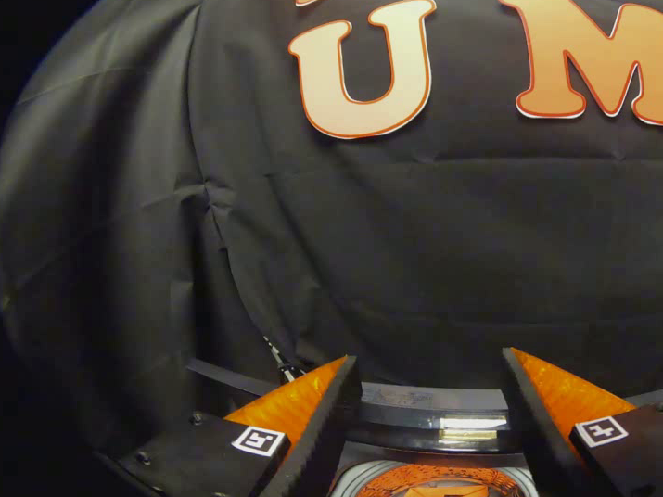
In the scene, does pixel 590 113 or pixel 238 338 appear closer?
pixel 590 113

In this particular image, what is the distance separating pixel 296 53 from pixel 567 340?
0.96m

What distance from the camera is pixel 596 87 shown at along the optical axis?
259 mm

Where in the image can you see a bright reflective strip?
(472,425)

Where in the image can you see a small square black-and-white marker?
[259,440]

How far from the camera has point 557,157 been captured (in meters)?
0.36

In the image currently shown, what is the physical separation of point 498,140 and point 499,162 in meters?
0.04

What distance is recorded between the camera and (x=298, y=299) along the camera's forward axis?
0.82m

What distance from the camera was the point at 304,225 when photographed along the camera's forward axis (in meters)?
0.71

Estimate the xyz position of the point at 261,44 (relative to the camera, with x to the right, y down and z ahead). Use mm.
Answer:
(-236, -562, 561)

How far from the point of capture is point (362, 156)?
55.2 cm

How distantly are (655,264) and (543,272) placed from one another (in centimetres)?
25.3

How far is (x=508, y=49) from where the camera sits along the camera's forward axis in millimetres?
315

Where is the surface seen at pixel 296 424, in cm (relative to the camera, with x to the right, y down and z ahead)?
(-1.9, 7.3, 9.2)

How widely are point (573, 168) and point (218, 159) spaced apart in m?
0.75

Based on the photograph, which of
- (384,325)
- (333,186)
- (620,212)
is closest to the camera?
(620,212)

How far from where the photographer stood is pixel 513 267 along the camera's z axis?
1.591ft

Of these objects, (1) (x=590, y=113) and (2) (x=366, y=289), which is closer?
(1) (x=590, y=113)

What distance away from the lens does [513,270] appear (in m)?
0.49
